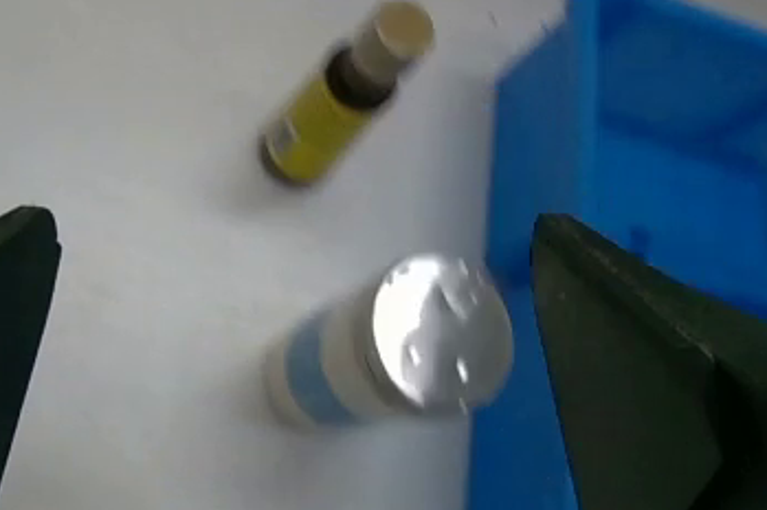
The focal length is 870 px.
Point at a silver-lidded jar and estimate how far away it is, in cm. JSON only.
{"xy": [416, 344], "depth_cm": 31.3}
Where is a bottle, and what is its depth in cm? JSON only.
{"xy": [339, 102], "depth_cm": 40.5}
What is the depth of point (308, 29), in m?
0.53
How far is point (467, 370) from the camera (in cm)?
31.5
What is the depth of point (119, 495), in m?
0.40
